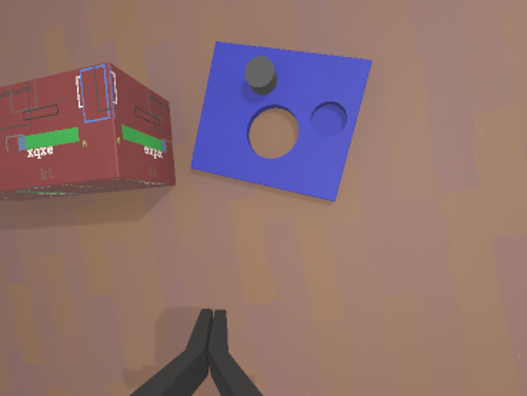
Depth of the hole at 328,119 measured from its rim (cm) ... 0.7 centimeters
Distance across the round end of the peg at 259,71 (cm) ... 2.2 centimeters
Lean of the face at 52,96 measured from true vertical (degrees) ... 90 degrees
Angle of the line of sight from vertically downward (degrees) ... 12 degrees
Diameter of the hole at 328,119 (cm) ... 2.7 centimeters
